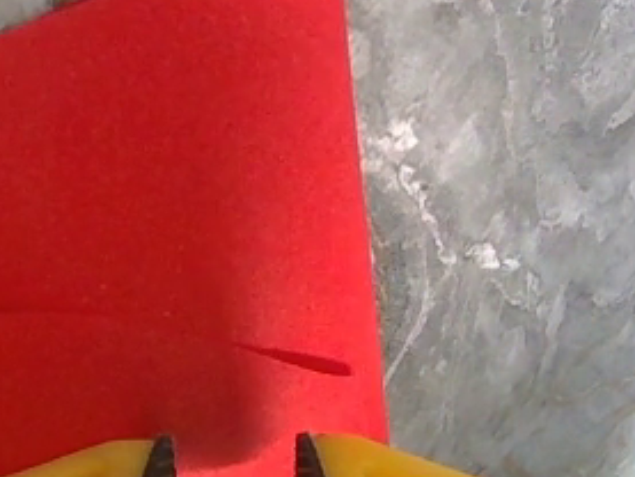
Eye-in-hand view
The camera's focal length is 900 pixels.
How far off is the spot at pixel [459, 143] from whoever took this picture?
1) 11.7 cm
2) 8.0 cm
1)
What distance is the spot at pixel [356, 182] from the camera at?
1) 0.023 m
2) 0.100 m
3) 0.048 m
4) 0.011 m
2)
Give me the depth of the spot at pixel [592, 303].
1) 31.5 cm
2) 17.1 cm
2)
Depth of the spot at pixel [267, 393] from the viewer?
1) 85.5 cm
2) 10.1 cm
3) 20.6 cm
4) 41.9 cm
2)
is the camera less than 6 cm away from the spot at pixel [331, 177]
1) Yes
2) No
2)
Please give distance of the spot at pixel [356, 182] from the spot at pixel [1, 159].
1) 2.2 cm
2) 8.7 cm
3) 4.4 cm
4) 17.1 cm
3)
